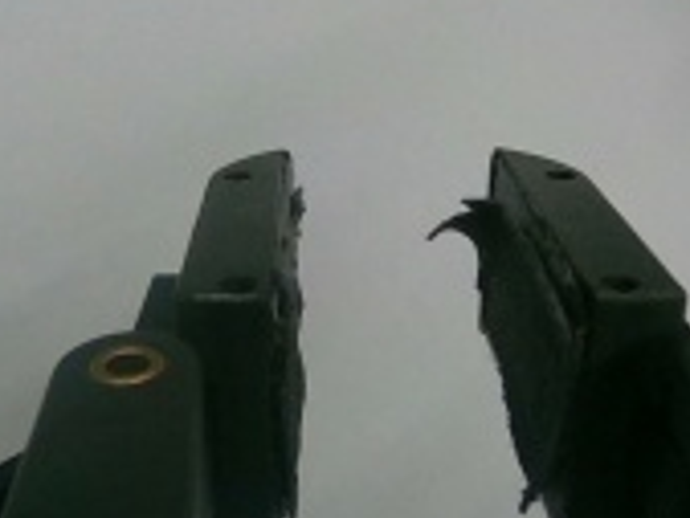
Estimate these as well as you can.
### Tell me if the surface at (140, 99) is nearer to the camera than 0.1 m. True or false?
False

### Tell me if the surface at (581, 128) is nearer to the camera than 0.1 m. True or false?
False

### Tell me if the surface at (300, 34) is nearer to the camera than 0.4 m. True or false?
True

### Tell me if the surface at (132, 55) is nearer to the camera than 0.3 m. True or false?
True

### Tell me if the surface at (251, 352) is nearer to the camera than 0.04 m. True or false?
False

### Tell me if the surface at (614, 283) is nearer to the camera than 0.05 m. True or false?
False

